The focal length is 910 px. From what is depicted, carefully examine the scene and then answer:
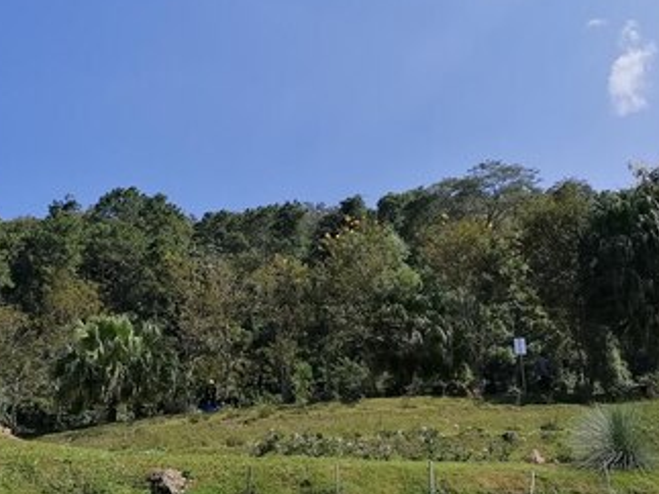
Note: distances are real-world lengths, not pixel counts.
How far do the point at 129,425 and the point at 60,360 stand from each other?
544 cm

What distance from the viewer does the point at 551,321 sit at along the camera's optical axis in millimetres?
48908

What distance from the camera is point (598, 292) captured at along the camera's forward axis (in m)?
42.1

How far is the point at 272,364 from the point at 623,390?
19346 millimetres

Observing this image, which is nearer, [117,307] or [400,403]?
[400,403]

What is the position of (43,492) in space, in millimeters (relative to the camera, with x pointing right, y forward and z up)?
(-7289, 23568, -6254)

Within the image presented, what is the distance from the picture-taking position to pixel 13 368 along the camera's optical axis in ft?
152

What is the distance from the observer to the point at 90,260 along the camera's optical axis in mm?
66395

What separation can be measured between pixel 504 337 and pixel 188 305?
17.3 m

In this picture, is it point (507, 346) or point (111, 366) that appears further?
point (507, 346)

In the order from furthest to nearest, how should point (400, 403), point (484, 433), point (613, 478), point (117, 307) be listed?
point (117, 307) > point (400, 403) > point (484, 433) > point (613, 478)

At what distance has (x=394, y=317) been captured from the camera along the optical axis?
45605 mm

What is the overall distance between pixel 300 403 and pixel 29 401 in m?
15.7

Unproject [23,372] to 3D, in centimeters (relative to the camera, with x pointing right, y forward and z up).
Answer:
(-1559, 4668, -637)

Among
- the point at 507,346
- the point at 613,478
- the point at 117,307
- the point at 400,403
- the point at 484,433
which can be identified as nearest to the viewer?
the point at 613,478

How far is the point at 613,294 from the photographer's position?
1633 inches

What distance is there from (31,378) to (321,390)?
1501 cm

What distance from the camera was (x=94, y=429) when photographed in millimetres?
38622

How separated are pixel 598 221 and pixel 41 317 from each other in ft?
104

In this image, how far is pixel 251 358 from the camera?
52852mm

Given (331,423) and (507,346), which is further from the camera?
(507,346)

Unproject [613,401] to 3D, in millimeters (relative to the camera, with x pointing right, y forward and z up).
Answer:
(11615, 38058, -6287)

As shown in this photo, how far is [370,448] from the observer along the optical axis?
29.2 m
